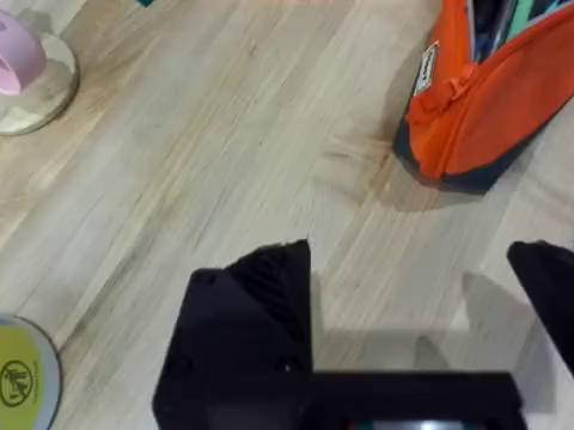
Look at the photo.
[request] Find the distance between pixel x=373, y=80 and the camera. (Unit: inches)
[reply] The depth is 13.6 in.
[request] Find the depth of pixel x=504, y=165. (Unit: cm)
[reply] Close to 28.6 cm.
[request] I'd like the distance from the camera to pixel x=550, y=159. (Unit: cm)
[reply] I'd estimate 30.2 cm.
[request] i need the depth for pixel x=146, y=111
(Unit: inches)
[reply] 14.6 in or so.
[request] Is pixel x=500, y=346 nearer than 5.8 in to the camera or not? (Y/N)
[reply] N.
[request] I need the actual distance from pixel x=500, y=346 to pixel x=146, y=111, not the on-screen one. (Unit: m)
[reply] Around 0.321 m.
